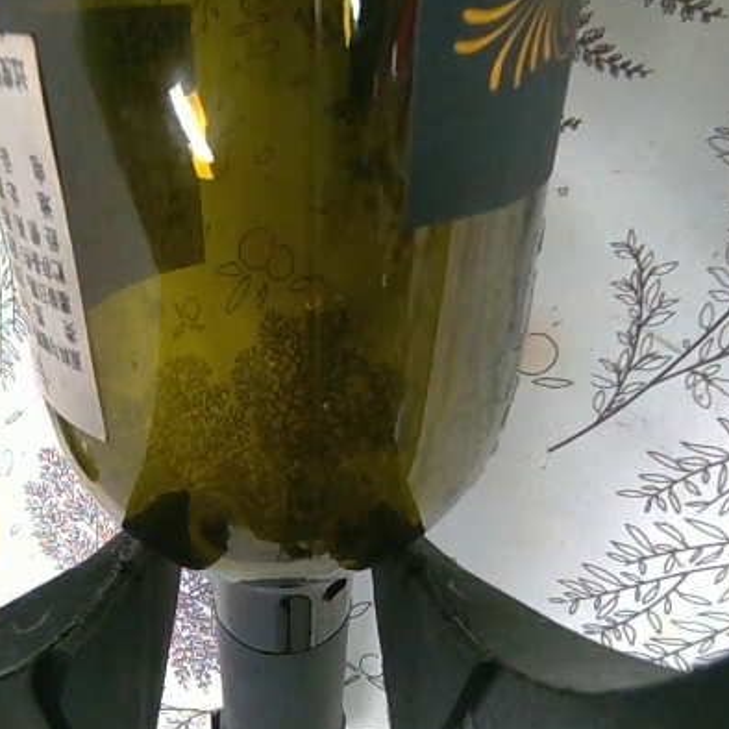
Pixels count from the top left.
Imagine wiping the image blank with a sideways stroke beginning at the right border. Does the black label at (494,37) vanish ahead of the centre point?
yes
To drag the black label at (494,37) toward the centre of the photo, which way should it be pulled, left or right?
left
